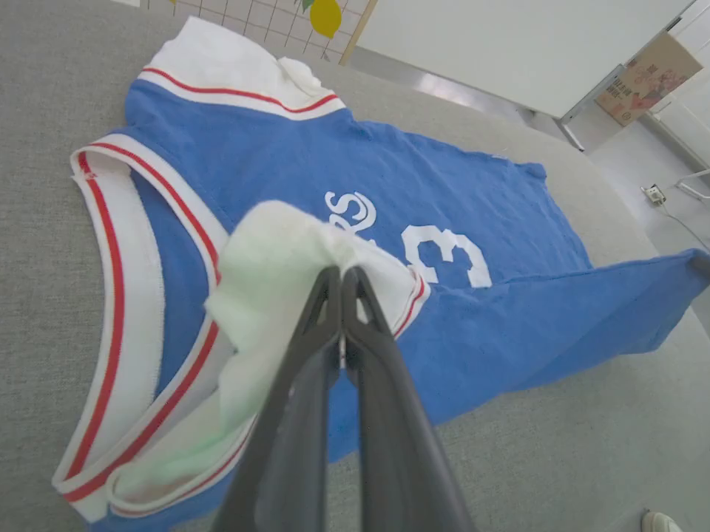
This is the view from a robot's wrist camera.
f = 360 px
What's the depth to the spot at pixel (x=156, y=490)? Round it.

approximately 5 inches

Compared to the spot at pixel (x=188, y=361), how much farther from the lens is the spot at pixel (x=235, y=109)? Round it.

approximately 3 inches

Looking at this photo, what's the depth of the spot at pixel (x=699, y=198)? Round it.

approximately 96 inches

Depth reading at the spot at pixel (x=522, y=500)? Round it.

approximately 10 inches

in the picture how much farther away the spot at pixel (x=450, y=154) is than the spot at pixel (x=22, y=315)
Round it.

approximately 9 inches

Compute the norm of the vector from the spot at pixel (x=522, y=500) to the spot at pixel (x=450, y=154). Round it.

approximately 12 inches

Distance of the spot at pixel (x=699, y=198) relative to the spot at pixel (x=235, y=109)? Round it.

approximately 128 inches

